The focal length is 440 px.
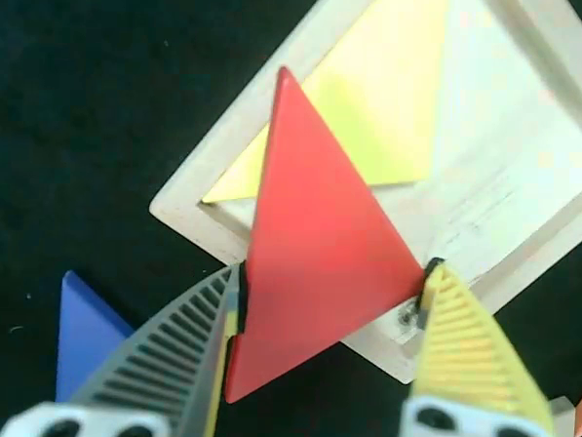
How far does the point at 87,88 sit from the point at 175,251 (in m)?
0.06

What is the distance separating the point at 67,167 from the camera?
0.423 ft

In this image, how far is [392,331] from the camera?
0.18 metres

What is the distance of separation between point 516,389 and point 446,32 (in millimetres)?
99

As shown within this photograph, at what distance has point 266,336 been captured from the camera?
134 mm

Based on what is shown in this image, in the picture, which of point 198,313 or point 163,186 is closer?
point 198,313

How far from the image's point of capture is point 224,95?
0.13 m

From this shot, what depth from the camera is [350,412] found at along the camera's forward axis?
19.1 cm

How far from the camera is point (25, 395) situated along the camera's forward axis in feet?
0.52

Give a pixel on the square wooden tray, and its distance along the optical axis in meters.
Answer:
[186, 210], 0.140 meters

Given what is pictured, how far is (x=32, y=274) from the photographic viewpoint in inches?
5.55

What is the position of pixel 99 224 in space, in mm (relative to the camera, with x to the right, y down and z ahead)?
(-60, 2, 138)

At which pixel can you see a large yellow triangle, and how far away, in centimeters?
(386, 88), 13.5 centimeters

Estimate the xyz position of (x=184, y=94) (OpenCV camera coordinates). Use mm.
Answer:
(-31, -36, 127)

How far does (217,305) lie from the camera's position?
0.11 metres

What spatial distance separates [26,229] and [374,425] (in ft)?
0.52

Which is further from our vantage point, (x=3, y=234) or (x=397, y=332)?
(x=397, y=332)

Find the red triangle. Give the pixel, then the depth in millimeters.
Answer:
(308,244), 124 millimeters

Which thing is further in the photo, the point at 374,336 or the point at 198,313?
the point at 374,336
